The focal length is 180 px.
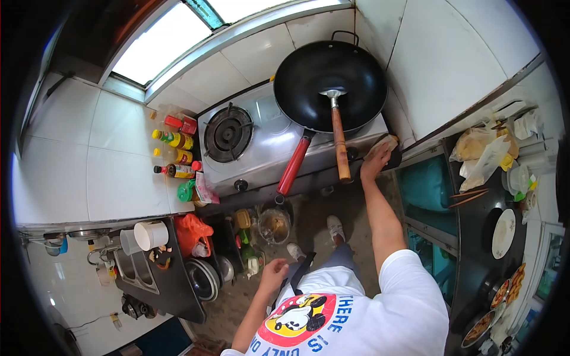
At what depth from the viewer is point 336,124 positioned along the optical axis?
1.419 feet

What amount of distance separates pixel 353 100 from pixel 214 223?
1067mm

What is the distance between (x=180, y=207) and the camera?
0.71 meters

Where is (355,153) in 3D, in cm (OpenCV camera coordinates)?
(21.4, -9.1, 57.8)

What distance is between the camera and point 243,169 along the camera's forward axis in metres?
0.68

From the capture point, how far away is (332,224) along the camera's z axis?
121.7 cm

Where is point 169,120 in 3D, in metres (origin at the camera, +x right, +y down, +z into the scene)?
(-0.528, -0.264, 0.632)

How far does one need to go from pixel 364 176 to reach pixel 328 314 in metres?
0.41

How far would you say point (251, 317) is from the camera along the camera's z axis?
36.2 centimetres

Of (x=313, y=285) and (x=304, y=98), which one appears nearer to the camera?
(x=313, y=285)

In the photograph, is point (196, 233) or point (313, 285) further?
point (196, 233)

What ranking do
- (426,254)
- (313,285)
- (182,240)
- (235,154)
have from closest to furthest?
(313,285) → (235,154) → (182,240) → (426,254)

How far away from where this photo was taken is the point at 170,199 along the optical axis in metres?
0.67

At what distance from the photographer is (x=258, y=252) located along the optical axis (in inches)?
53.44

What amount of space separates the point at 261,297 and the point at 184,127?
77.0cm

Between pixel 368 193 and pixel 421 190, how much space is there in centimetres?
57.6

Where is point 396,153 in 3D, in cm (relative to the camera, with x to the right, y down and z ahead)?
(39.4, -10.5, 59.7)

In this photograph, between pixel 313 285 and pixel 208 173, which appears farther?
pixel 208 173

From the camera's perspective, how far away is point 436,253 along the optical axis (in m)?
0.71

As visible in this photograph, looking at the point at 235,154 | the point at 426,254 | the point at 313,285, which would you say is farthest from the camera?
the point at 426,254

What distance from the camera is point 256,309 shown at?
376mm

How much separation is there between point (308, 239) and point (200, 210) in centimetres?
82.9

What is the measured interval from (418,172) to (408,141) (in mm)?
429
